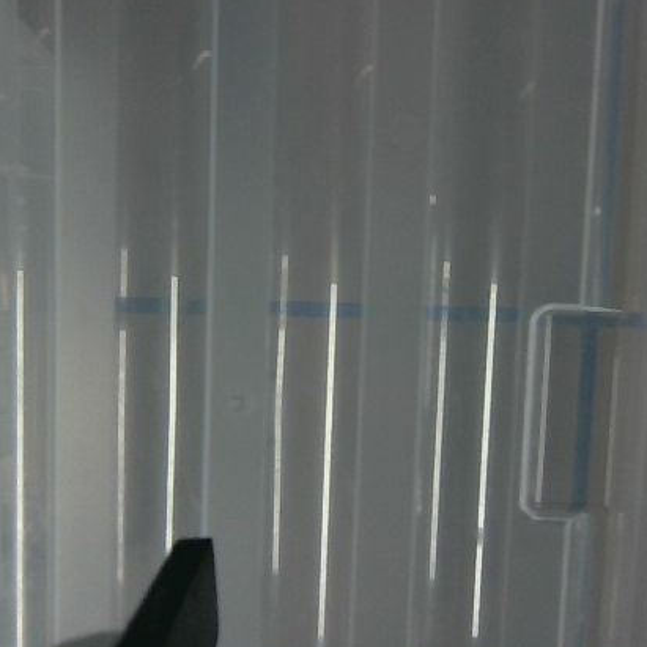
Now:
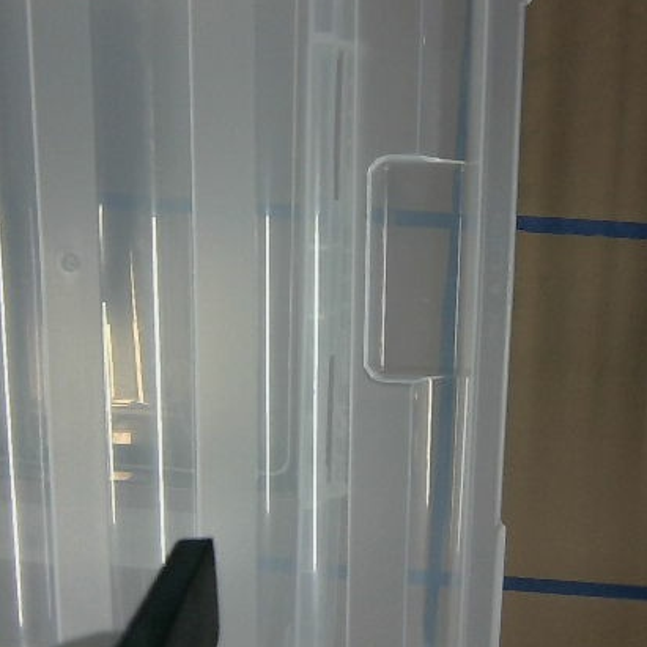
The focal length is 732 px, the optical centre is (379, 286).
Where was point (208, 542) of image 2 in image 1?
on the gripper
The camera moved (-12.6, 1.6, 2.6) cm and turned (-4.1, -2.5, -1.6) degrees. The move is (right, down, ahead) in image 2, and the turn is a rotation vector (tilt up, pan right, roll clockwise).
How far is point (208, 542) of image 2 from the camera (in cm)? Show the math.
In image 1: it moves with the camera, so can't triangulate
Depth ≈ 14.3 cm
